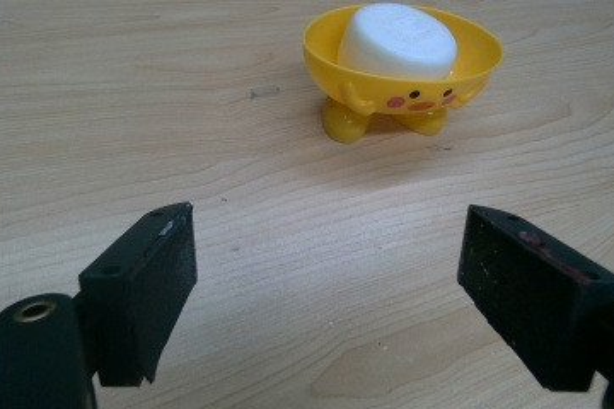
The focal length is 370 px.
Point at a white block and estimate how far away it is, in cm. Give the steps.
Position in the image: (399, 41)
Edge pixels: (347, 33), (456, 48)
Span in pixels = sqrt((456 - 347)**2 + (48 - 33)**2) = 110 px
Real span ~ 6.2 cm
Depth = focal length * real span / span in pixels = 370 * 6.2 / 110 = 20.9 cm
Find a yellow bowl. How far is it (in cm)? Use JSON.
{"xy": [374, 84], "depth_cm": 19.4}
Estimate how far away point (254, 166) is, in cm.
21.9
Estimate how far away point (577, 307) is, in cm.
6.4
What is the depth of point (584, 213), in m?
0.24
